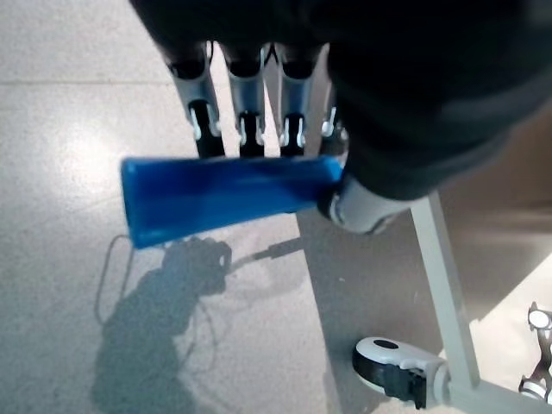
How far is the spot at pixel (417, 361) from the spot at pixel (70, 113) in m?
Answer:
0.64 m.
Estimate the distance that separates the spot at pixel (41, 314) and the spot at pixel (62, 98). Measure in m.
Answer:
0.29 m.
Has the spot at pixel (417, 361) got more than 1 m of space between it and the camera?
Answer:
No.
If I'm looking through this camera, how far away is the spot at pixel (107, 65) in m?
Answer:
0.41 m.
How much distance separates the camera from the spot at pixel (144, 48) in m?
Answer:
0.44 m.
